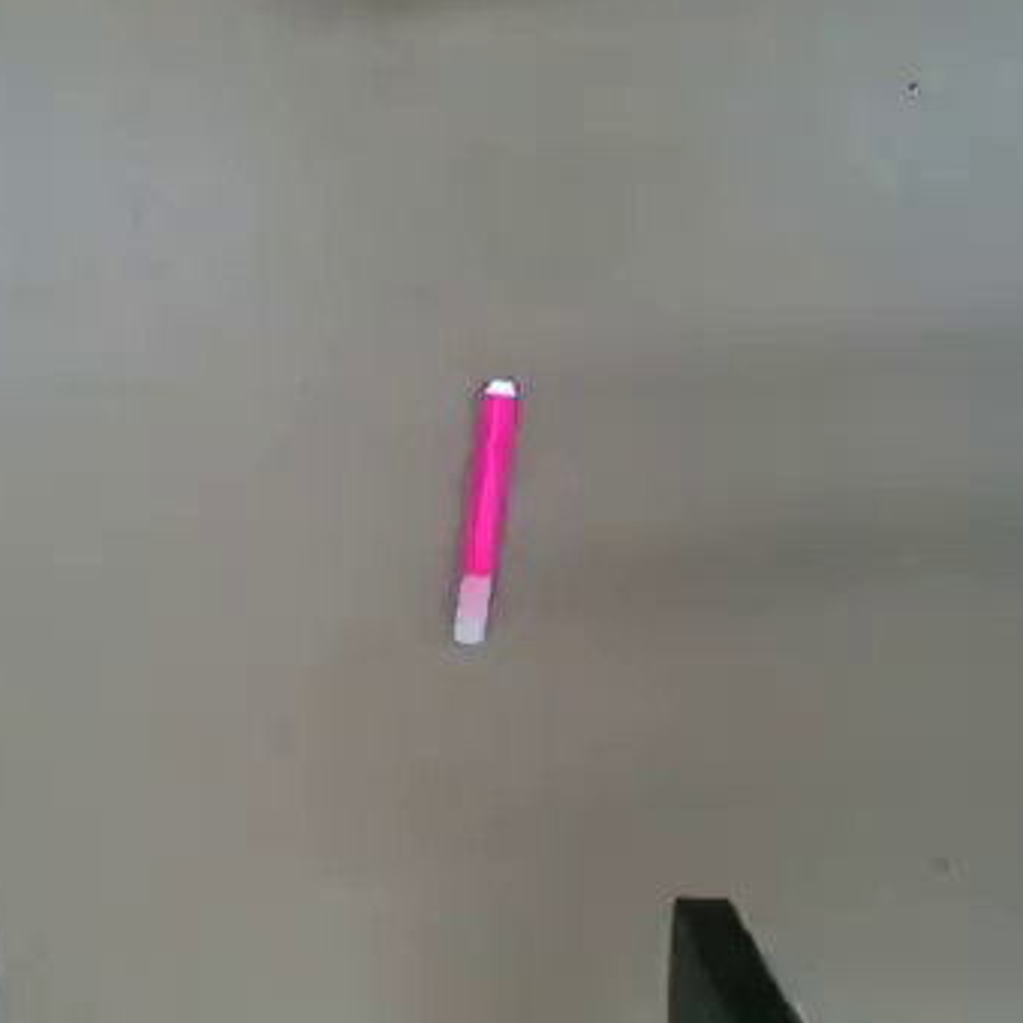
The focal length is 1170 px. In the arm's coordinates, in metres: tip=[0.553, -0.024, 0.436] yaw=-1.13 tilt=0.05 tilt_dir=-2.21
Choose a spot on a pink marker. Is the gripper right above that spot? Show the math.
Pink marker: pixel (500, 398)
Where the gripper would land: (372, 488)
Offset right in the picture ~ 0.063 m
Offset up in the picture ~ 0.044 m
Picture right, in the arm's axes = (cos(yaw), sin(yaw)) = (cos(-1.13), sin(-1.13)) = (0.427, -0.904)
Picture up, in the arm's axes = (-sin(yaw), cos(yaw)) = (0.904, 0.427)
Move = offset right * picture right + offset up * picture up = 0.063 * (0.427, -0.904) + 0.044 * (0.904, 0.427) = (0.067, -0.038) m
Target = tip + move = (0.553, -0.024) + (0.067, -0.038) = (0.620, -0.062) m
Length of the move = sqrt(0.067**2 + (-0.038)**2) = 0.077 m
Lined up (within 0.02 m)? 0.077 >= 0.02, so no
